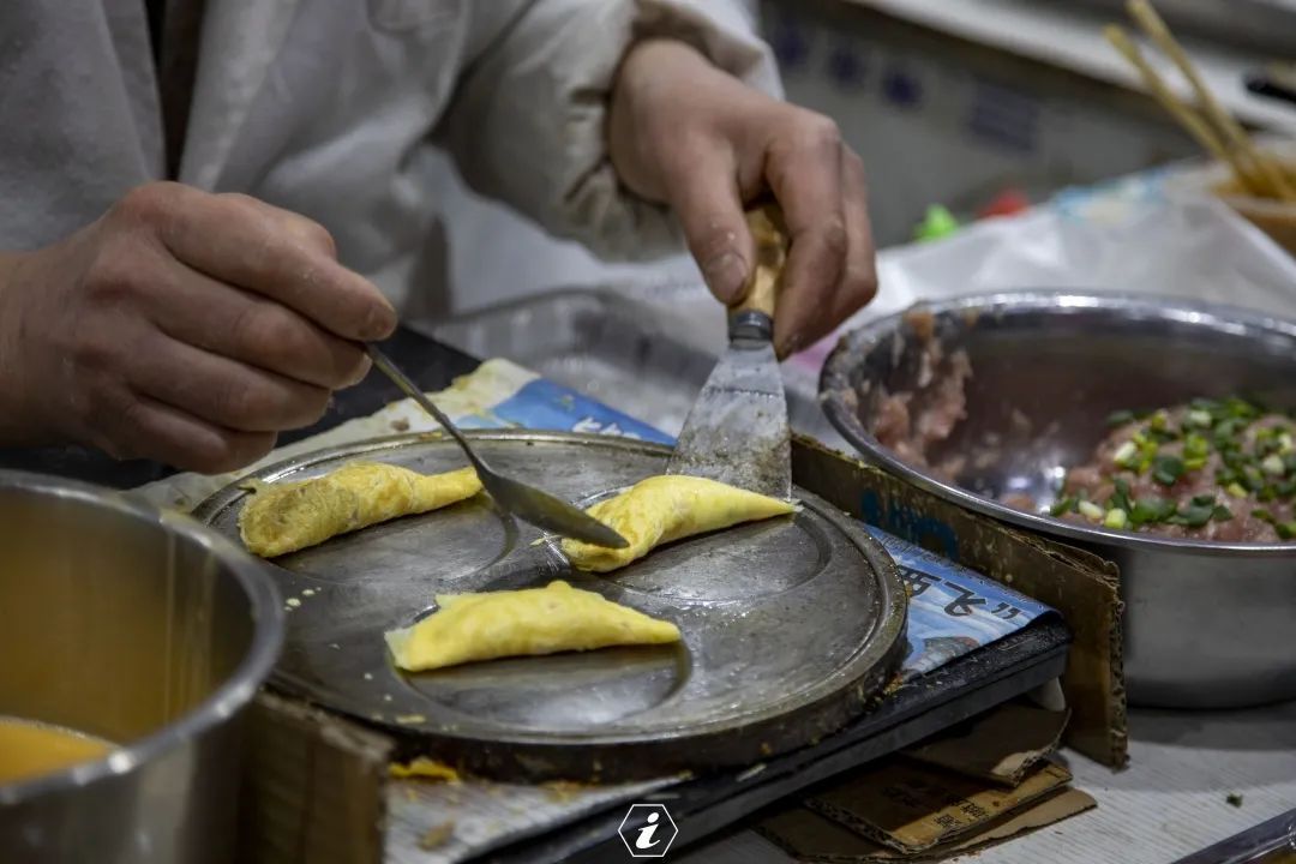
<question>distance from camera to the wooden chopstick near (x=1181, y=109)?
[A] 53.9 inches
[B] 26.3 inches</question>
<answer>A</answer>
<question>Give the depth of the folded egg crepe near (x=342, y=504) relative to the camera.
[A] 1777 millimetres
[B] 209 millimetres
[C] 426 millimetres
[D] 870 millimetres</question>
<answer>D</answer>
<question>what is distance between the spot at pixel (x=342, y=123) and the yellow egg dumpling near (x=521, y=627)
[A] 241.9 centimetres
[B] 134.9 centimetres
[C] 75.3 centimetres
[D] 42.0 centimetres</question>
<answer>D</answer>
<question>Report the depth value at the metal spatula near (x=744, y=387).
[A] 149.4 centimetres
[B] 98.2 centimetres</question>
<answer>B</answer>
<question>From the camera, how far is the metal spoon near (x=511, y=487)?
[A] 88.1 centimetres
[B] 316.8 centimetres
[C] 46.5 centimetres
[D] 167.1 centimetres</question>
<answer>A</answer>
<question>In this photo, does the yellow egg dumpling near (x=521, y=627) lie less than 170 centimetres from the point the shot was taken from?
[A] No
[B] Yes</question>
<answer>B</answer>
